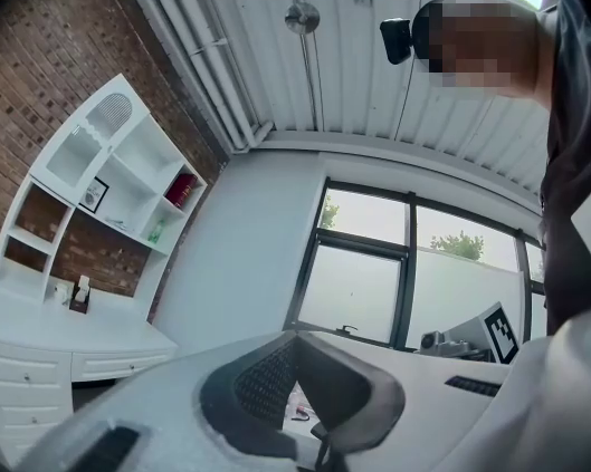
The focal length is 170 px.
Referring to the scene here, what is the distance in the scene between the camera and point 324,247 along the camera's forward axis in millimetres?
1562

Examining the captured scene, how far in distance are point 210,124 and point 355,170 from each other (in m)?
1.580

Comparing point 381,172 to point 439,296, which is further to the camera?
point 381,172

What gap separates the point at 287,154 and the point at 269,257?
1.180 meters

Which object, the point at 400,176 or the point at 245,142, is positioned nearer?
the point at 400,176

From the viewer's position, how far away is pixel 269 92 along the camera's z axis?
1.376 meters

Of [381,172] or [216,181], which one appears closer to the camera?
[381,172]

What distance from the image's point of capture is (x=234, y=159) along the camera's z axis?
1926 millimetres

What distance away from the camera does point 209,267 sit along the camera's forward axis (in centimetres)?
134.6

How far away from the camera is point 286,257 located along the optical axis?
1263 mm

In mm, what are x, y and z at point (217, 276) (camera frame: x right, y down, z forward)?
(-649, 328, 1298)

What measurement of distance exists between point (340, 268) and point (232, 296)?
0.932 m

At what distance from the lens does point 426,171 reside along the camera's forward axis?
1.388 meters

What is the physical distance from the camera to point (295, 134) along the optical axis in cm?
170.0

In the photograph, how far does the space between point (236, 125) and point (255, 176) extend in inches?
21.65

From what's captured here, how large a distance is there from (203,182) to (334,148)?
1.261 meters

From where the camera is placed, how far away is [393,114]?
124.7 cm

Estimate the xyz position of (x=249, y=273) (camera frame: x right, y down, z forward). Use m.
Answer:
(-0.356, 0.293, 1.260)

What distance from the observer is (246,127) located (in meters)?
1.390

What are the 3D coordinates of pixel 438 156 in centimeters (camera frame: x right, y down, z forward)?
(140.1, -80.8, 130.0)

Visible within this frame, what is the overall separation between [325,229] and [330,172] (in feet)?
2.164

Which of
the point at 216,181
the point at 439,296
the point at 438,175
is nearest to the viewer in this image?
the point at 439,296

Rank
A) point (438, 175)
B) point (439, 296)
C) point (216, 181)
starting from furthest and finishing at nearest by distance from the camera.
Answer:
point (216, 181), point (438, 175), point (439, 296)
